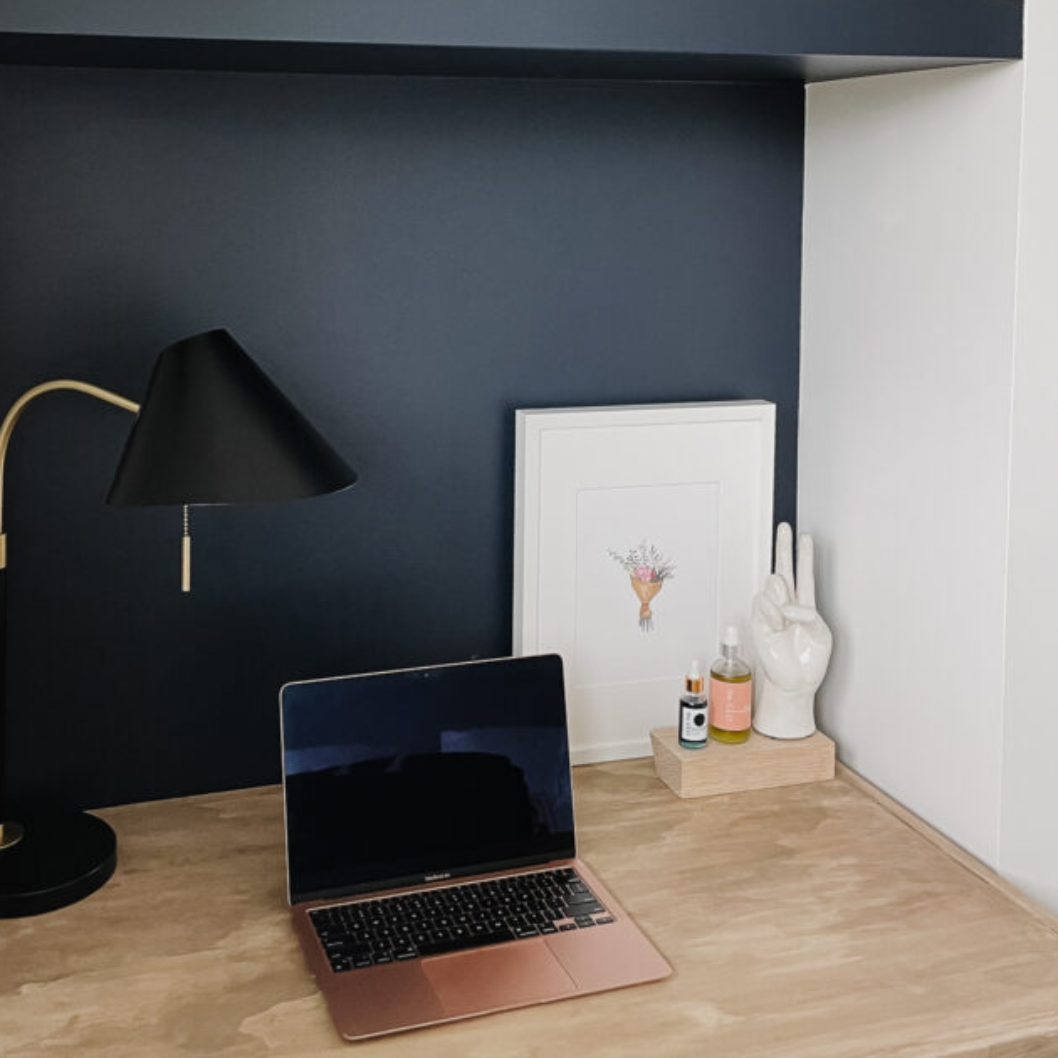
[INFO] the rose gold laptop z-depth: 1.9 meters
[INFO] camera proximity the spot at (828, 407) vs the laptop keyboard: The laptop keyboard
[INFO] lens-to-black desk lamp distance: 1.8 meters
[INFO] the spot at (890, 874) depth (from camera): 2.0 meters
